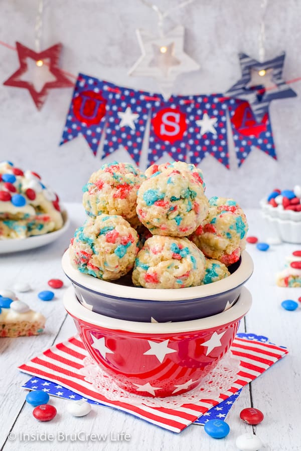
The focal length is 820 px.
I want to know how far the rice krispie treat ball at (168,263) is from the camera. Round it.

Close to 50cm.

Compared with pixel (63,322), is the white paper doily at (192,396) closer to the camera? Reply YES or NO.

YES.

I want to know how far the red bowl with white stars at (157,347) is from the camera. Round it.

Roughly 51cm.

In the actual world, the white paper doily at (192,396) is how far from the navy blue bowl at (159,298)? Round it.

Looks like 9cm.

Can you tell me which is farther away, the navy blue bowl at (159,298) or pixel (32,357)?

Pixel (32,357), by depth.

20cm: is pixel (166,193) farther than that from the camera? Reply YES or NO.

YES.

